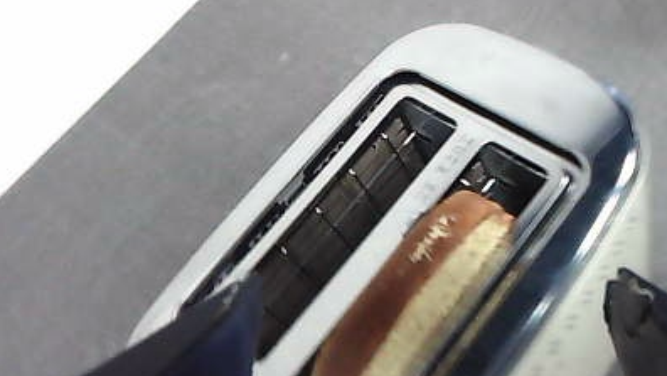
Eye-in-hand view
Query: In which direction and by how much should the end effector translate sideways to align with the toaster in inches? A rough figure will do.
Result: 3 inches to the right
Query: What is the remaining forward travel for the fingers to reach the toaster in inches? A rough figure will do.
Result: ~9 inches
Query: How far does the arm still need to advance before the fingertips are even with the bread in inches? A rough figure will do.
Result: ~6 inches
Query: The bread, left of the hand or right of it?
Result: left
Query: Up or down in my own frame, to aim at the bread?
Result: down
